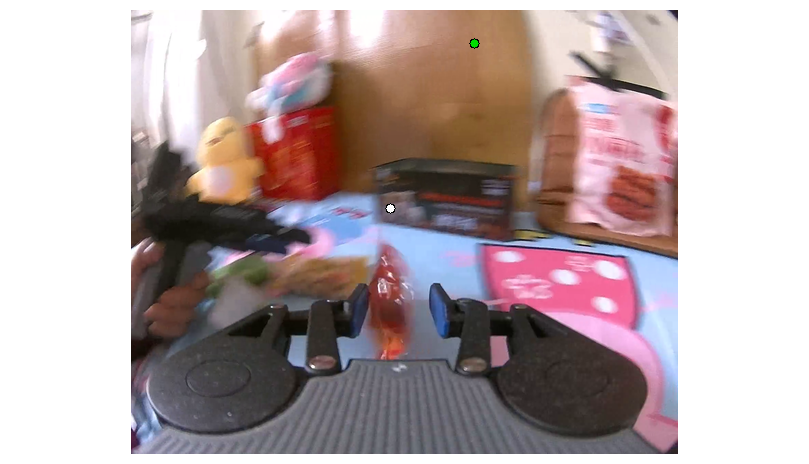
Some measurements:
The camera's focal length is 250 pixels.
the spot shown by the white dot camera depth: 36 cm
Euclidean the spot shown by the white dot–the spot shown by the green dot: 33 cm
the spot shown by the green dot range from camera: 34 cm
